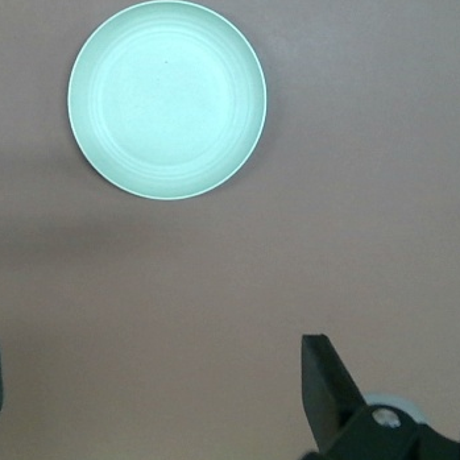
width of the plate at x=169, y=88 (mm): 223
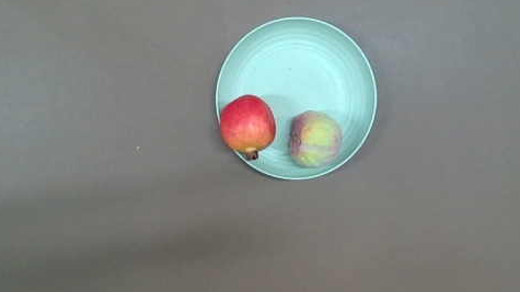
width of the fruit at x=247, y=125 (mm): 75
